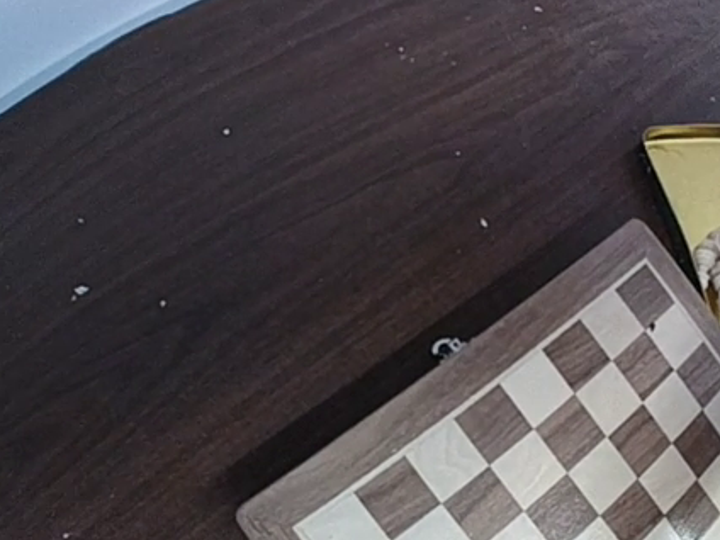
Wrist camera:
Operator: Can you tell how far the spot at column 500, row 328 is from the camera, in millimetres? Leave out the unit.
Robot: 292
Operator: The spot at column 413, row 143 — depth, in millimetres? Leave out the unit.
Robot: 373
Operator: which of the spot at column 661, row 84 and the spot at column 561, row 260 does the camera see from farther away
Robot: spot at column 661, row 84
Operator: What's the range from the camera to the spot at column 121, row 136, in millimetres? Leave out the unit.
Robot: 365
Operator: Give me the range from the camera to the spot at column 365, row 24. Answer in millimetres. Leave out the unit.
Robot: 416
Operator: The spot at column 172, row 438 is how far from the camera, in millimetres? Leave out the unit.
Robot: 291
